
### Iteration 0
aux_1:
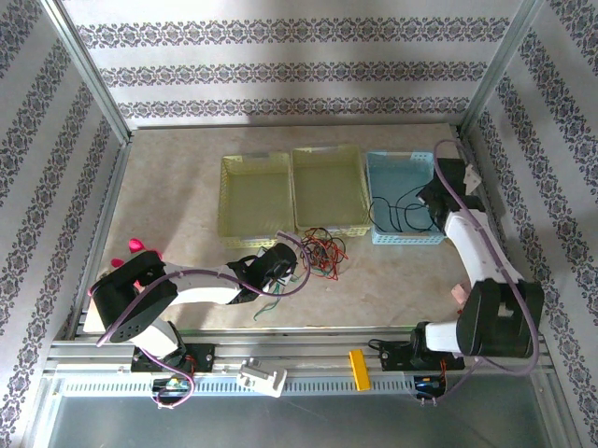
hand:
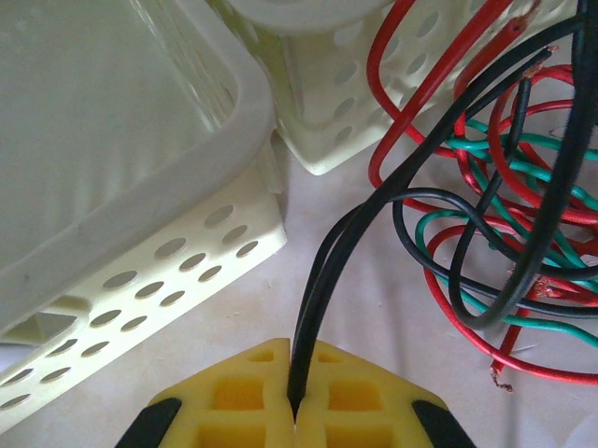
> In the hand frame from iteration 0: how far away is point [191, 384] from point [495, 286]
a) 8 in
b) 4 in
b) 4 in

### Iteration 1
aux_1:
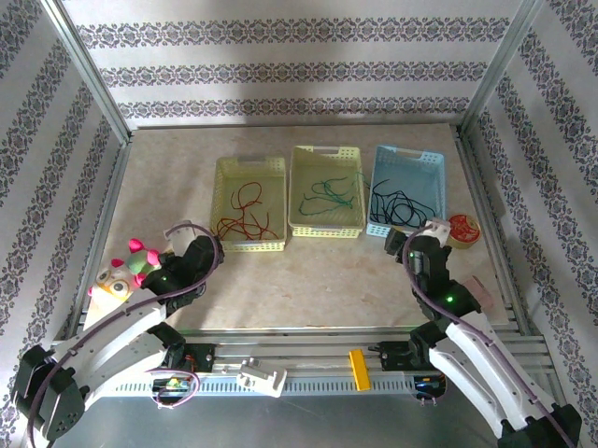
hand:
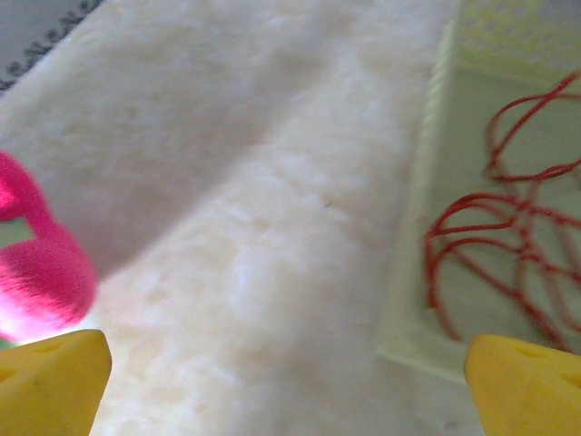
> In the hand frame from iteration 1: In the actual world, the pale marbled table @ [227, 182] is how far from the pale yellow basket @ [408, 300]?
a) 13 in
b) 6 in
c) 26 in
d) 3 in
b) 6 in
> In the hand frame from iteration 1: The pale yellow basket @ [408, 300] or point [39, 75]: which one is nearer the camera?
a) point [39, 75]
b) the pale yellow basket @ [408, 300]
b) the pale yellow basket @ [408, 300]
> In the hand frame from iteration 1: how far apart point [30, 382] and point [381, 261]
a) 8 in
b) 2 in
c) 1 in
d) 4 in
a) 8 in
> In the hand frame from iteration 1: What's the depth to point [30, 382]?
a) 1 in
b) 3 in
b) 3 in
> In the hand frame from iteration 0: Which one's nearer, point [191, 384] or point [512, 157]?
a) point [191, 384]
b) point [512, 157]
a) point [191, 384]
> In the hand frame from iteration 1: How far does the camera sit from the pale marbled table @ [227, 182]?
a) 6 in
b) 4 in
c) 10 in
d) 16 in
c) 10 in
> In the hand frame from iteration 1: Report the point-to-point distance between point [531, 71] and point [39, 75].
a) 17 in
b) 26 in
a) 17 in
